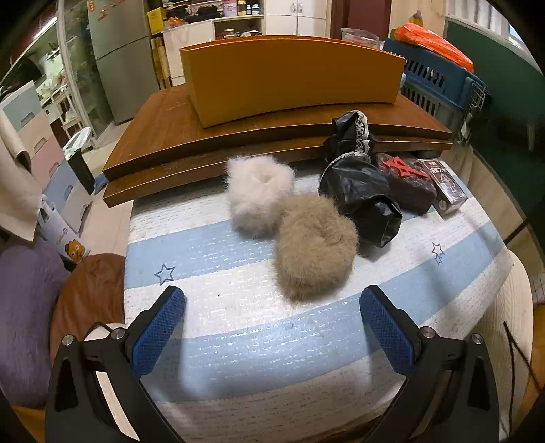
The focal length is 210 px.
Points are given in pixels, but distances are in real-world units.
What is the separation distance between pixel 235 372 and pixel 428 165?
22.5 cm

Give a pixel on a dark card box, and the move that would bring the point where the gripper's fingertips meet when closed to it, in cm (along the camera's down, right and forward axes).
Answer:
[445,187], offset (-7.0, 15.7, 0.6)

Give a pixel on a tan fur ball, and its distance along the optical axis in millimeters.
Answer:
(315, 247), 98 millimeters

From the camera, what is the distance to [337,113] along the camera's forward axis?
16.3cm

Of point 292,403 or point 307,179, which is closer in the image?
point 292,403

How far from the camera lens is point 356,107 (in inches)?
6.94

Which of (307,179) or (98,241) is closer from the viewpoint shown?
(307,179)

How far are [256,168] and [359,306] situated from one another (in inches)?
4.20

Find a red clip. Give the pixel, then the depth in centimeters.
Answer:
(401, 166), 13.7 centimeters

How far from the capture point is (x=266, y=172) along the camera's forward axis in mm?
132

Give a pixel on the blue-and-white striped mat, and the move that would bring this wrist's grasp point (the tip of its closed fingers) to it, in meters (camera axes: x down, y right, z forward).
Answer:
[238, 341], offset (0.025, -0.016, -0.033)

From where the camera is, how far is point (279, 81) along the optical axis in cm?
13.7

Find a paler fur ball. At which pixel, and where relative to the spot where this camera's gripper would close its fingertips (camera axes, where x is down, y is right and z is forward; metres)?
(259, 194), offset (-0.054, -0.006, -0.010)

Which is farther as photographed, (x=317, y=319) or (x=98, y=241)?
(x=98, y=241)

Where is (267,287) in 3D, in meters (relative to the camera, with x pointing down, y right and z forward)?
(0.034, -0.002, 0.116)

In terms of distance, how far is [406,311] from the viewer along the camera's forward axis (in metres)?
0.102

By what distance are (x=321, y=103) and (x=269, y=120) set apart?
0.197 ft

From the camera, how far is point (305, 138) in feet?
0.512

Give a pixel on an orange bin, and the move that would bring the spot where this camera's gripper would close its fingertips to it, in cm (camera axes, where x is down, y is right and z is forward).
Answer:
(293,78), offset (-15.6, 1.9, 0.8)

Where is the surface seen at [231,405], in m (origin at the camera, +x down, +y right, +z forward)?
(0.091, -0.020, 0.076)

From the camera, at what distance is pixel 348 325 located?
101 millimetres

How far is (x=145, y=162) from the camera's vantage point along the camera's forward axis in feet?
0.452
